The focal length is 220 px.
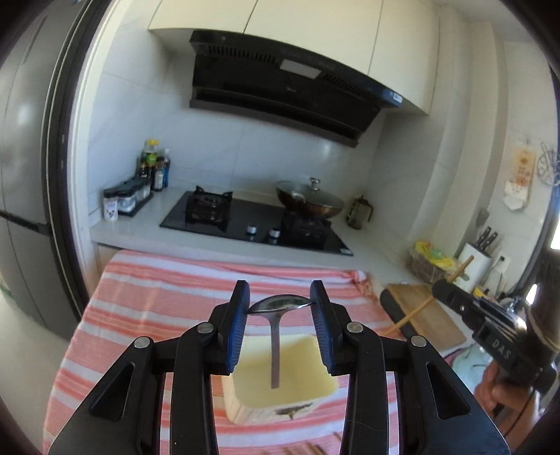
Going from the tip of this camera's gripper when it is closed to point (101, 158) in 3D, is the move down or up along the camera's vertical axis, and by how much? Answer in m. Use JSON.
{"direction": "up", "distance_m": 0.282}

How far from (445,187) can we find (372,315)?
0.711m

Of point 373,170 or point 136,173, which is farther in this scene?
point 373,170

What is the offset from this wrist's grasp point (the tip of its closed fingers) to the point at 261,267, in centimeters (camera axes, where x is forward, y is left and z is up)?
(52.9, 5.1, -7.6)

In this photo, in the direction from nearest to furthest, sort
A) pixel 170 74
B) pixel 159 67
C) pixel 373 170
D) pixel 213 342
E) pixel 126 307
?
pixel 213 342, pixel 126 307, pixel 159 67, pixel 170 74, pixel 373 170

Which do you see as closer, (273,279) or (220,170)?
(273,279)

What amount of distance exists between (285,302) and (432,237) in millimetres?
1106

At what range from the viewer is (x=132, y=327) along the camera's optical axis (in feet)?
1.187

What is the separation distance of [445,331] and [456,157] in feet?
2.568

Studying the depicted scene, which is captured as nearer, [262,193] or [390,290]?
[390,290]

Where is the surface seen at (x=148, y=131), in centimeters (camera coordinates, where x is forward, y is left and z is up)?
(85.2, 64.3, 49.8)

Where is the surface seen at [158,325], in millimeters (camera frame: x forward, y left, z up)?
(396, 266, -208)

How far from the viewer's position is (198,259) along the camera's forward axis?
62.4 centimetres

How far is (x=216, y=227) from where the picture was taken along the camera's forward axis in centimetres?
76.7

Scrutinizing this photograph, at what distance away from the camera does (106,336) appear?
30.9 centimetres

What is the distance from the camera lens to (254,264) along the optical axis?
67.1 cm

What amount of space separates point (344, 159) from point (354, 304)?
85.2cm

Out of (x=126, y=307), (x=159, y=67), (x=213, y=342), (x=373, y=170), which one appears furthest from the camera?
(x=373, y=170)

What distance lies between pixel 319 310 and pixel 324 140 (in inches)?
46.41

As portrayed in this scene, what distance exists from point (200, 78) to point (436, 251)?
1297mm

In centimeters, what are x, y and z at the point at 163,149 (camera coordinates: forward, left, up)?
(93.8, 58.2, 41.8)

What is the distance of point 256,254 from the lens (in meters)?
0.687

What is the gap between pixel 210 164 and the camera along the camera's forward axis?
1067mm

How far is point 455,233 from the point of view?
75.7 centimetres

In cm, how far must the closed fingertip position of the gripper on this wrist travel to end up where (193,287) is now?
48.3

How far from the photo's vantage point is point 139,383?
0.140ft

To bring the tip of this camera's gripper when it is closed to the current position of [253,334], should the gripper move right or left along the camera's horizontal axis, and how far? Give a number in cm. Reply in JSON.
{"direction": "left", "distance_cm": 5.7}
